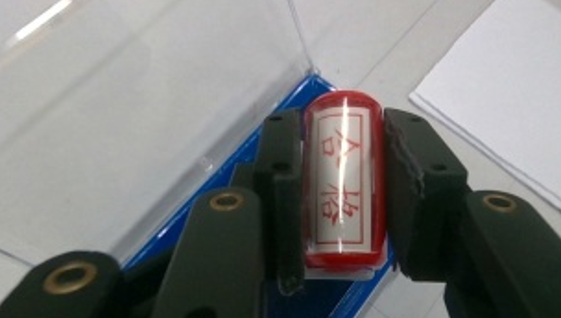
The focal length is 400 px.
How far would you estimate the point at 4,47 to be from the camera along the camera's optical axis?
0.734ft

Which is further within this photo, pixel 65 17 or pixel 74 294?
pixel 65 17

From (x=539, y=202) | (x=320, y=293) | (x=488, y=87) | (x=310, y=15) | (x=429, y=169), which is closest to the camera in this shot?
(x=429, y=169)

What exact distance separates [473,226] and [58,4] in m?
0.247

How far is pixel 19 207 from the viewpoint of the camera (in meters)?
0.188

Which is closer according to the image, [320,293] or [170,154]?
[320,293]

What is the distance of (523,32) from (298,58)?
0.129 m

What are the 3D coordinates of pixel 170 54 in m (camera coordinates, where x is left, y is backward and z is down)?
(0.057, -0.220, -0.055)

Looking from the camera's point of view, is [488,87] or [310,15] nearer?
[488,87]

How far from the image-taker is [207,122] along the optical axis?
20.3 cm

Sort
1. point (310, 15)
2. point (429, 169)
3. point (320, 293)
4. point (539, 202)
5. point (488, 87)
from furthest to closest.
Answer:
point (310, 15) → point (488, 87) → point (539, 202) → point (320, 293) → point (429, 169)

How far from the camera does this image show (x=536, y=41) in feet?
0.713

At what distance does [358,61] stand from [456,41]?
0.057m

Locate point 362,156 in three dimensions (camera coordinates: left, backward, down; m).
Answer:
(-0.021, -0.103, -0.001)

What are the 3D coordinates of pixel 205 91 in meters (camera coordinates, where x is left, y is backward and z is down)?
(0.038, -0.210, -0.034)

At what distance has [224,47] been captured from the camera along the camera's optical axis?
0.726 feet

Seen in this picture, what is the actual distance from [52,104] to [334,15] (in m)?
0.154

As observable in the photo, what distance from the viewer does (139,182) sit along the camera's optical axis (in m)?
0.192

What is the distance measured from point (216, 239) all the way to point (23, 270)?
5.88 inches

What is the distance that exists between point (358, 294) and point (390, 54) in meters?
0.131

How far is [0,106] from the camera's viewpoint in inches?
8.23

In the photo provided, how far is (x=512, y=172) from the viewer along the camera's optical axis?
18.7 centimetres

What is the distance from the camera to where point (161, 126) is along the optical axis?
203mm
